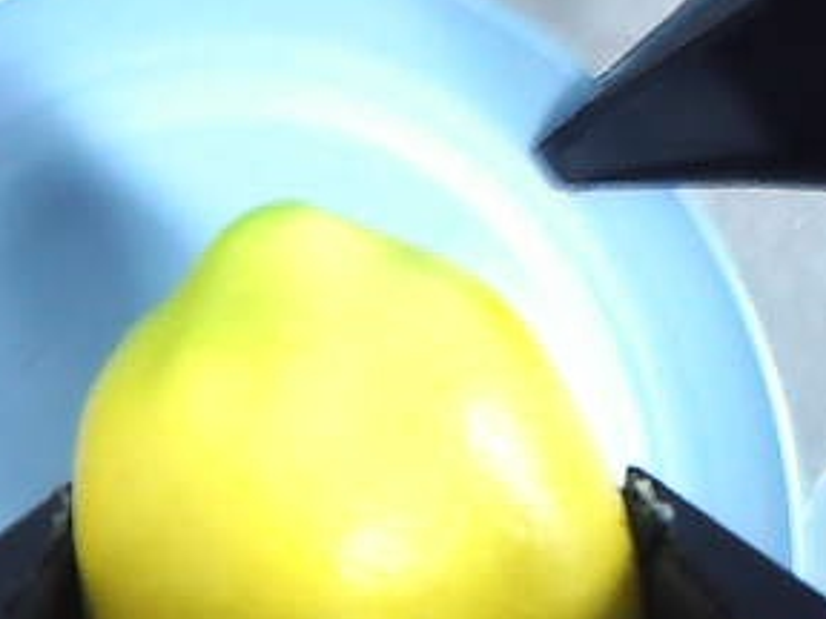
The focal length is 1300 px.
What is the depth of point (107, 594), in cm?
11.2
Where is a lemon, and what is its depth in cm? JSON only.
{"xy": [351, 531], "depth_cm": 10.4}
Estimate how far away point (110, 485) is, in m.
0.114
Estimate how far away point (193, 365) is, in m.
0.115
